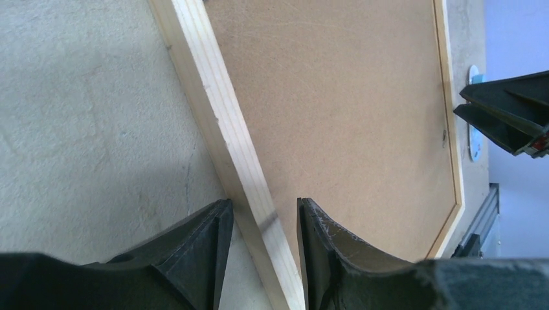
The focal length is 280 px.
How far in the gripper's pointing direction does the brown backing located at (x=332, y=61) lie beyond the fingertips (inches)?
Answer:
Approximately 4.5 in
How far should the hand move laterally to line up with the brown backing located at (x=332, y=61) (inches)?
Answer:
Right: 1.9 in
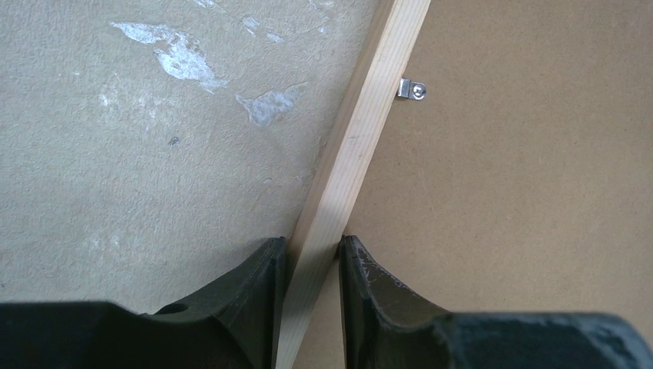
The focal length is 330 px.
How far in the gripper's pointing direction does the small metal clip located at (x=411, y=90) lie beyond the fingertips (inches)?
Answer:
Approximately 2.2 in
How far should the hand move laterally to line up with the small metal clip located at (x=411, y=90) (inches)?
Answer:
Right: 1.8 in
